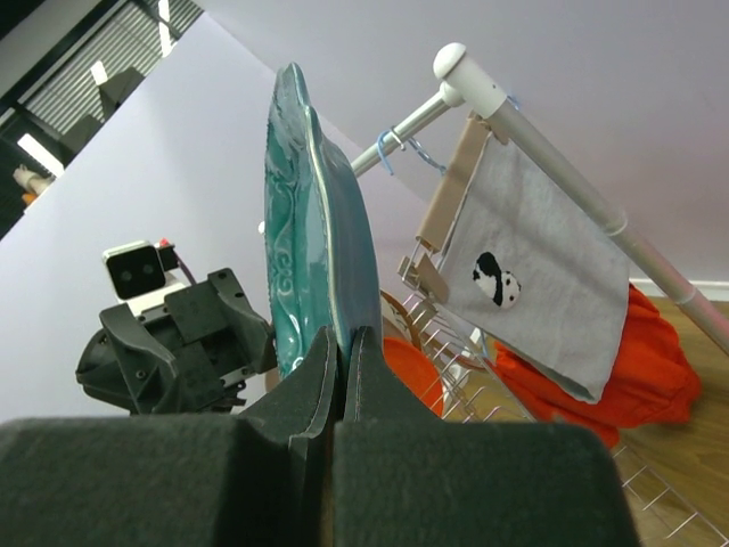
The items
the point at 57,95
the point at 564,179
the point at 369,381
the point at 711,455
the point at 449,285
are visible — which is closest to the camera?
the point at 369,381

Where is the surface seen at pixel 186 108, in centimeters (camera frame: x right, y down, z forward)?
(-36.8, -33.9, 90.0)

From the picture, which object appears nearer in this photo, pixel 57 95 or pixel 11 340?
pixel 11 340

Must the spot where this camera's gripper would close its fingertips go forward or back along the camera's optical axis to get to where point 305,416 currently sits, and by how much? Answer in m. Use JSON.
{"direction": "back", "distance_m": 0.074}

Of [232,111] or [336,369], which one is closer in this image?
[336,369]

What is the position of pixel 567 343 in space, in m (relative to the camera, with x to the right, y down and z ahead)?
(0.219, 0.074, 0.486)

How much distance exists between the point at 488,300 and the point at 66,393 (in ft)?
2.667

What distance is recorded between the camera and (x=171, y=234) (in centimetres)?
88.7

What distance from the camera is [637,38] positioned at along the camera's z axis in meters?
0.462

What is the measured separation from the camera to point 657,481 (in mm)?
585

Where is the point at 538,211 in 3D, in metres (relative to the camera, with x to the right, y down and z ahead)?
(0.206, -0.078, 0.539)

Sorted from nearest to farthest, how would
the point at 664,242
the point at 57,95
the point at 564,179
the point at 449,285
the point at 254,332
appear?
the point at 254,332, the point at 564,179, the point at 449,285, the point at 664,242, the point at 57,95

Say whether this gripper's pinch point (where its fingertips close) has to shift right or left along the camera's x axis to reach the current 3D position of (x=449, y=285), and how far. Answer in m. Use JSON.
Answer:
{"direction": "right", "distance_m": 0.087}

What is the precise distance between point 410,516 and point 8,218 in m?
2.924

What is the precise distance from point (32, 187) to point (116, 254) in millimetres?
2390

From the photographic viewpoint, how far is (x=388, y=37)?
675mm

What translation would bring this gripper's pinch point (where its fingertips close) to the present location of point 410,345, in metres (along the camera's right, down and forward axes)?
(0.057, 0.063, 0.380)

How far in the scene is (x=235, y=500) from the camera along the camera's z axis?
0.117 feet

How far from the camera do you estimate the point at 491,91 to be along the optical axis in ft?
1.163

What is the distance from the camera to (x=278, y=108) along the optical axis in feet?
0.562

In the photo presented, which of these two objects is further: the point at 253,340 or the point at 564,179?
the point at 564,179

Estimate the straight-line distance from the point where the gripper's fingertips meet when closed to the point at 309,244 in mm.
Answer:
38

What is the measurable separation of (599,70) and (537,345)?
1.091ft

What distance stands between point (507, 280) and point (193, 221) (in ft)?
2.198

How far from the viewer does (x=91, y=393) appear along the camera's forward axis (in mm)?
418

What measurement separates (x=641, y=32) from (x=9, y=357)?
107.3 cm

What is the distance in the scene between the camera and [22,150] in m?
2.335
